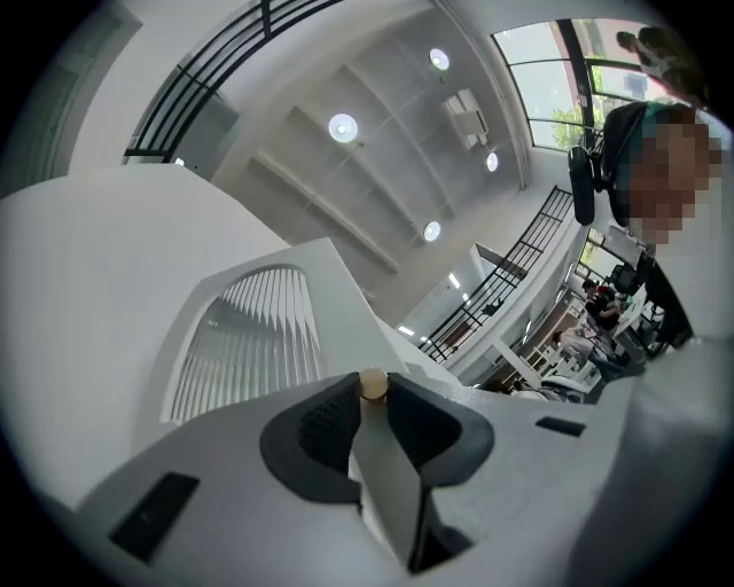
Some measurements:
Please report the distance between the lens and the point at 244,163. Answer in m.
2.63
What is the distance between the camera and the knob near 373,385 (m)?
0.10
How much further from the lens than the point at 375,142 is the point at 505,195 (m)?
1.39
depth of the point at 329,205
Answer in m.
4.06
Say the depth of the point at 305,196. Answer in m.
3.73
What's the range from the camera to the point at 342,241 (m)?
4.75
Now find how far the knob near 373,385 is from the point at 305,196. Answer in m.
4.59
